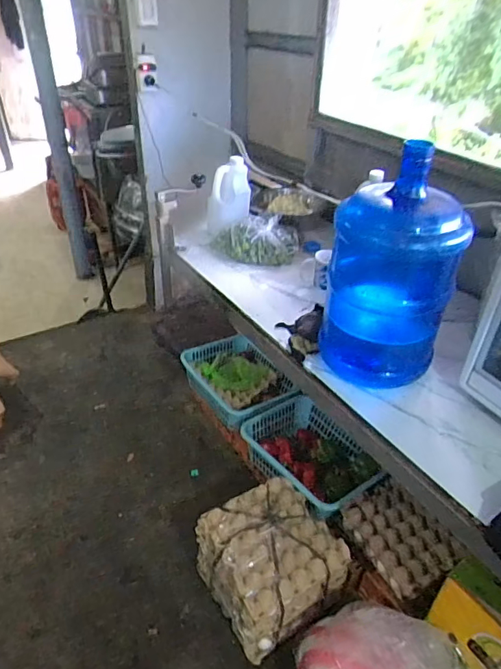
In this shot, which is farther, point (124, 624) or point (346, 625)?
point (124, 624)

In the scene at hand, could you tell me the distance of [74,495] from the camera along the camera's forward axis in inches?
63.66

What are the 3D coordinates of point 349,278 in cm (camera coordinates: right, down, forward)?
(22.6, -12.7, 108.9)

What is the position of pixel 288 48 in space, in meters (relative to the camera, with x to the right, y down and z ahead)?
(0.125, -0.939, 1.563)

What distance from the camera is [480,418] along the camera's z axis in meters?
0.969

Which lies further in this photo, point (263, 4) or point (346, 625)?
point (263, 4)

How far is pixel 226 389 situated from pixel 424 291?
35.76 inches

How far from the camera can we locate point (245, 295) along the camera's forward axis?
1.346m

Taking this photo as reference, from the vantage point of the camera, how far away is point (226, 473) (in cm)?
169.4

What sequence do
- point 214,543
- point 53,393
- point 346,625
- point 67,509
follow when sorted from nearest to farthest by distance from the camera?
1. point 346,625
2. point 214,543
3. point 67,509
4. point 53,393

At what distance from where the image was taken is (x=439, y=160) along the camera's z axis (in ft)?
5.311

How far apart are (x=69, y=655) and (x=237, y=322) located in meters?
0.987

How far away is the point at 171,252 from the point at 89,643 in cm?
114.2

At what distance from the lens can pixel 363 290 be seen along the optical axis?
1062 mm

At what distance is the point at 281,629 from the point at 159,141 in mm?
1718

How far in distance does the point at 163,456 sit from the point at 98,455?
23.4cm

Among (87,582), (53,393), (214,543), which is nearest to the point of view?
(214,543)

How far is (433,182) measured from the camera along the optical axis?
1.578 meters

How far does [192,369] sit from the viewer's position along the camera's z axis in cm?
172.2

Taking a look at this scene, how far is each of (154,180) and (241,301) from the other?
3.084 feet

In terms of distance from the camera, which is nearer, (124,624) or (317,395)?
(317,395)

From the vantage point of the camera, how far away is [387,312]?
1.035 meters

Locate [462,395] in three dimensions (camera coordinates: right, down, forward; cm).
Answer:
(43.9, 12.7, 98.5)
